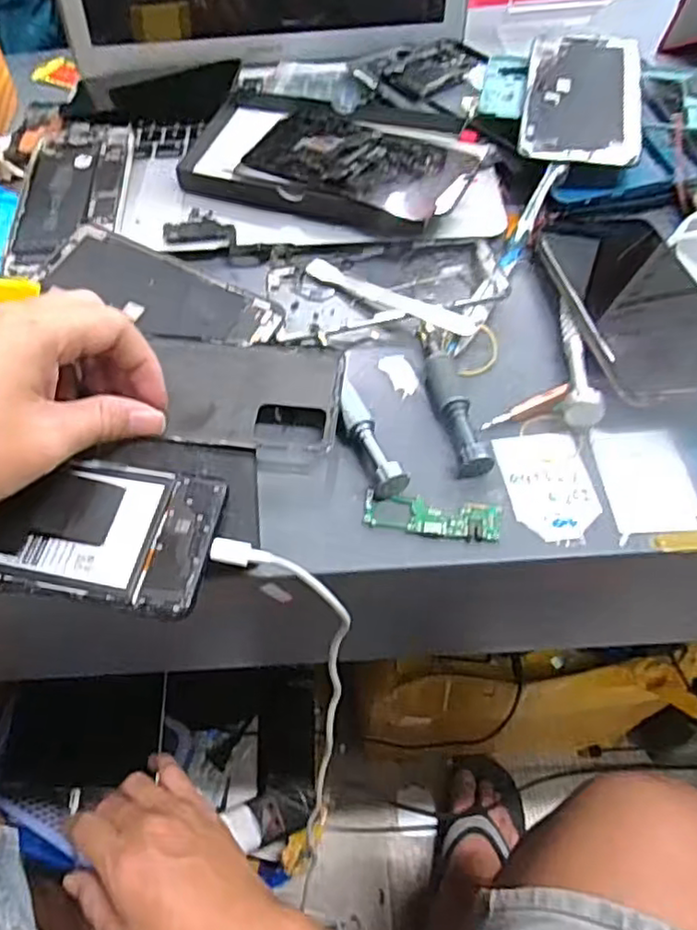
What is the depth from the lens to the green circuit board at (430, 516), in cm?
32.0
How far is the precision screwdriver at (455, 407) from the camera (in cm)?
34.5
